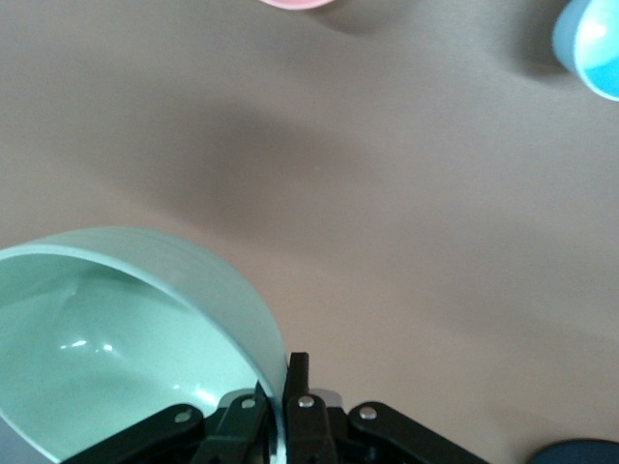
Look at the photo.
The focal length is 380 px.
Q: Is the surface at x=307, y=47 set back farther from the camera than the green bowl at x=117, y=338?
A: yes
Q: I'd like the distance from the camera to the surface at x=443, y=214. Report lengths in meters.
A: approximately 0.358 m
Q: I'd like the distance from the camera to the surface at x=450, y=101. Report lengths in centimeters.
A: approximately 31.2 cm
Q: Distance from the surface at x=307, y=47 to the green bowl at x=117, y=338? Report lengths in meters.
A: approximately 0.269 m
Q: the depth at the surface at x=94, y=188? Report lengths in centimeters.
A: approximately 45.4 cm
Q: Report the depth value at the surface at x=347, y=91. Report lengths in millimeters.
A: approximately 329 mm
